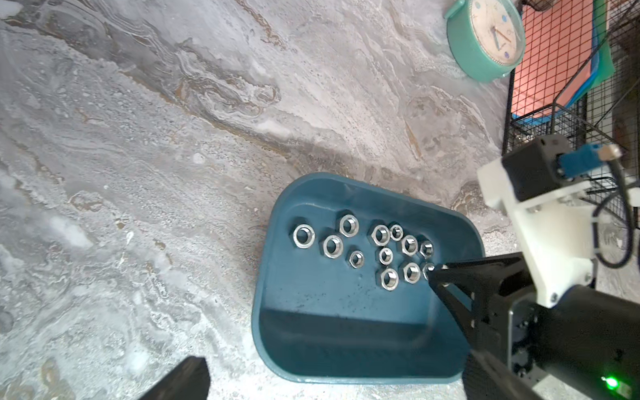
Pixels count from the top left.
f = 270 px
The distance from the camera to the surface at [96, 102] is 25.1 centimetres.
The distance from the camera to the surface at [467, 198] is 38.0 centimetres.
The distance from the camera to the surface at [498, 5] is 41.0 centimetres.
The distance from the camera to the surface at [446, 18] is 41.0 centimetres.
